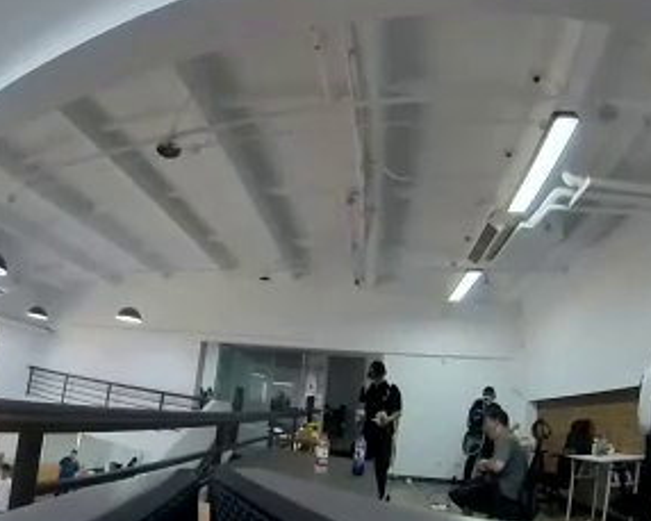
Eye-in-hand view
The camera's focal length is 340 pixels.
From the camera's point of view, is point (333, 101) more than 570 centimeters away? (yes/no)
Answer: no
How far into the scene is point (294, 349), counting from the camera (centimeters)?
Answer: approximately 628.9 centimeters
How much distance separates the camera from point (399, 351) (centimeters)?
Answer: approximately 629.5 centimeters
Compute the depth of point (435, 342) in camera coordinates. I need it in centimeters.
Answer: approximately 638.6 centimeters
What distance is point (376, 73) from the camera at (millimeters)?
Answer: approximately 2710 millimeters
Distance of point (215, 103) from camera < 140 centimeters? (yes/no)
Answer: no
